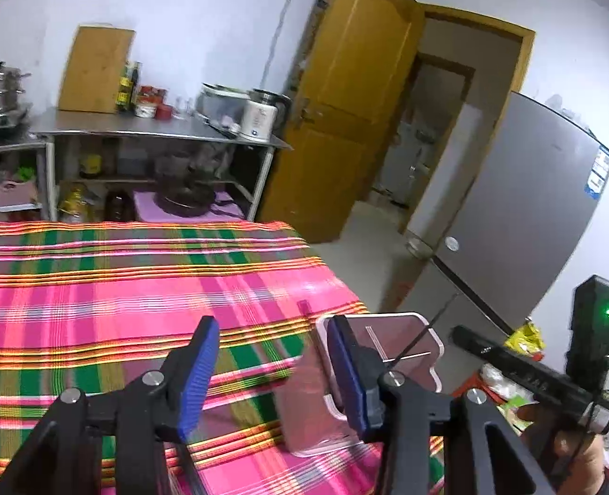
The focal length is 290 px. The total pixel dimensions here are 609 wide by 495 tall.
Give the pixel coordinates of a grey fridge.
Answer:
(526, 216)

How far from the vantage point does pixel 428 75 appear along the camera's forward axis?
9.050 ft

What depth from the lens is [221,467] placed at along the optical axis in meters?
0.22

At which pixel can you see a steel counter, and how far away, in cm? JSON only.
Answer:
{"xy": [163, 131], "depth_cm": 100.5}

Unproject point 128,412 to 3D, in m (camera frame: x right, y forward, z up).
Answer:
(-0.044, 0.056, -0.044)

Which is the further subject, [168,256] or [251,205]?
[251,205]

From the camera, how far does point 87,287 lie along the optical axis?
0.33 m

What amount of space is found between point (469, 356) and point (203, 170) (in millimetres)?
1579

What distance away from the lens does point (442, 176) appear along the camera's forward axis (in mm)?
2653

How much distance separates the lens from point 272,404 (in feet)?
1.02

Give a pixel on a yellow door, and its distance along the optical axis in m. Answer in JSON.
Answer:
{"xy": [351, 98], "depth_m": 1.533}

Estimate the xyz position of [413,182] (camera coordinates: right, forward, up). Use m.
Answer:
(1.532, 3.780, 0.889)

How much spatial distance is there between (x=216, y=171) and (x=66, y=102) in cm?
93.7

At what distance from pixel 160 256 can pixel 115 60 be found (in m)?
1.19

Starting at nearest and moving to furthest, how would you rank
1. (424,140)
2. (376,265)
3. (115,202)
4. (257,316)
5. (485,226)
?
(257,316), (485,226), (115,202), (376,265), (424,140)

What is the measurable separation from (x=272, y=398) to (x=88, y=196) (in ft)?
4.80

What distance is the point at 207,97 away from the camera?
129.6cm

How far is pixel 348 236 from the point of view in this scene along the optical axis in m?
2.51

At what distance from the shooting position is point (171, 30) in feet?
3.41

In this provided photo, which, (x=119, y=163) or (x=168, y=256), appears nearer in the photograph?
(x=168, y=256)
